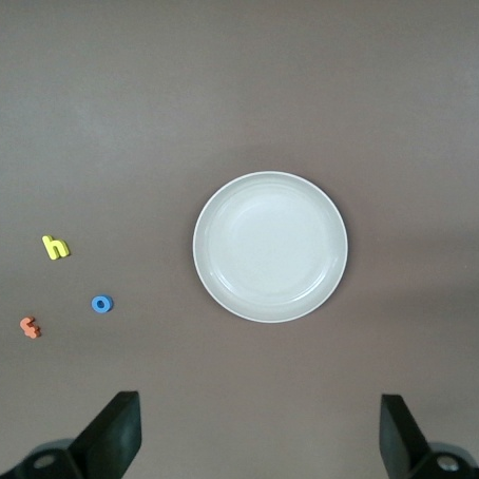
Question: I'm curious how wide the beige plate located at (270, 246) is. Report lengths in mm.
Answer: 200mm

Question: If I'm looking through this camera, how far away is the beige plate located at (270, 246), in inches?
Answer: 21.3in

